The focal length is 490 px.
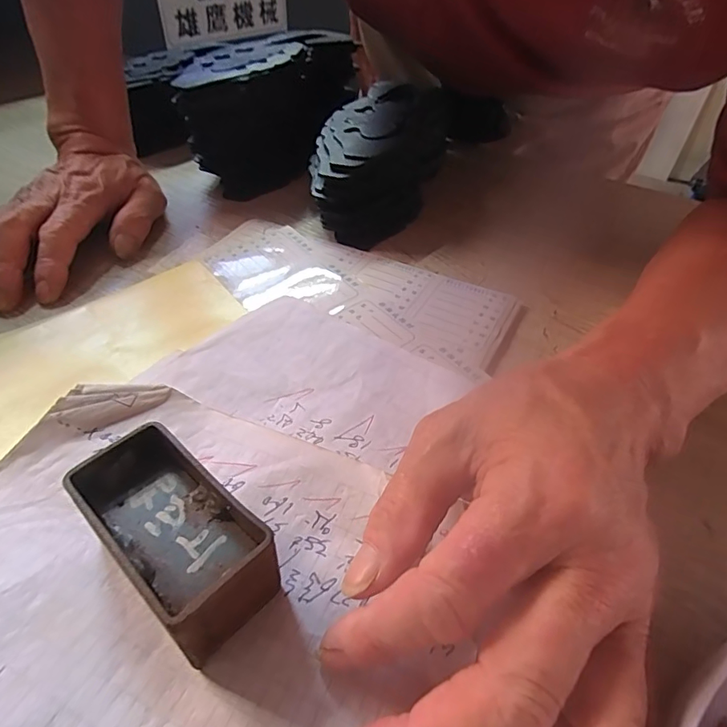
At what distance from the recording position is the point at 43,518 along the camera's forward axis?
185mm

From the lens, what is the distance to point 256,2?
115.8 cm

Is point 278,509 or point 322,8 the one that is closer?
point 278,509

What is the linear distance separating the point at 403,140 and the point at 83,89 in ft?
1.048

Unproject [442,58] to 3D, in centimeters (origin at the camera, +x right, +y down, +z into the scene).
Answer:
(8.2, -31.8, 51.0)

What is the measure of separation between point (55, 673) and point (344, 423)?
0.131 meters

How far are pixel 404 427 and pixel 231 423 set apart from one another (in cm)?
7.8

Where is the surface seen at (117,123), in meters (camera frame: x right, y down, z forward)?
(-0.187, -0.182, 0.373)

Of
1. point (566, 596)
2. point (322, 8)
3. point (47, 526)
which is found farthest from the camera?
point (322, 8)

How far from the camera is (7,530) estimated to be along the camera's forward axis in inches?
7.08

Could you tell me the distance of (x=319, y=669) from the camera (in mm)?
152

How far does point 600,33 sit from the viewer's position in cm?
23.9

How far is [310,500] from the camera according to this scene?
192 millimetres

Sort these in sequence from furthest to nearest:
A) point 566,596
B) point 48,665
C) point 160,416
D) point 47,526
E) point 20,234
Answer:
point 20,234, point 160,416, point 47,526, point 48,665, point 566,596

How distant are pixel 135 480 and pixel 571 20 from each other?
28.6 centimetres

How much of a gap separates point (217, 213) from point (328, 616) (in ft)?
1.025

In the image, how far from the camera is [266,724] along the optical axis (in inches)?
5.58

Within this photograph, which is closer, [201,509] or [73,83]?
[201,509]

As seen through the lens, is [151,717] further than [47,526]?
No

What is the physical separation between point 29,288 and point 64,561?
19.0 centimetres

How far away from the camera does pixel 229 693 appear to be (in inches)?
5.80

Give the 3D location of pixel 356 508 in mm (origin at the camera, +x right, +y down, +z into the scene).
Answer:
(-3, 56, 189)

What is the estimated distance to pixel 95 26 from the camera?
348 millimetres
